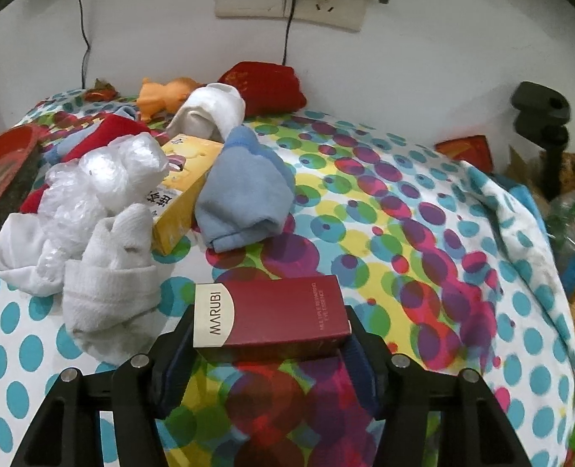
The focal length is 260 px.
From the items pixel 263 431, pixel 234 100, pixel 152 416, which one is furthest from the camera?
pixel 234 100

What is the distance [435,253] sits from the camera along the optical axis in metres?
0.170

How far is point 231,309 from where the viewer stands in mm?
95

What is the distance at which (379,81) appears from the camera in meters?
0.250

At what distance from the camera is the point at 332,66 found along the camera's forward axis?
0.252 meters

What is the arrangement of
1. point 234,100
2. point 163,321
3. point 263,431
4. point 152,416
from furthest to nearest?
point 234,100, point 163,321, point 263,431, point 152,416

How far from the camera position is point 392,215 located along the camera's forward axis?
18.9 cm

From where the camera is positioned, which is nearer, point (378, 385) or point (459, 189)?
point (378, 385)

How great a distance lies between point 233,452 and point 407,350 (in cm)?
10.2

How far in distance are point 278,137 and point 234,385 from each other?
0.713 ft

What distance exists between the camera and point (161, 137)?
228mm

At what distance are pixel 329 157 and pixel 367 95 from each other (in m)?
0.118

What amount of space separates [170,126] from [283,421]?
0.215 metres

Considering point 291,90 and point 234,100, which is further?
point 291,90

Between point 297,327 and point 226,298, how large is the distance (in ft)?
0.099

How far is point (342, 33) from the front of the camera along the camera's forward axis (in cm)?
21.9

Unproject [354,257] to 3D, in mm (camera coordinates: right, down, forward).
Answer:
(42, 15, 159)

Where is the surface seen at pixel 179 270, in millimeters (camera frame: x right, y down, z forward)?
(-61, 21, 137)

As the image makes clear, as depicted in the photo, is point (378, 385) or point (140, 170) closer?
point (378, 385)

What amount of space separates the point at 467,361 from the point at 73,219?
0.212m

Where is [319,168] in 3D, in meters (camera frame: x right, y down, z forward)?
(0.028, -0.056, 0.216)

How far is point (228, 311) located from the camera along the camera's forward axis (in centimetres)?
9.4

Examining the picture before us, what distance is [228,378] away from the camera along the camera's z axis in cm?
10.3
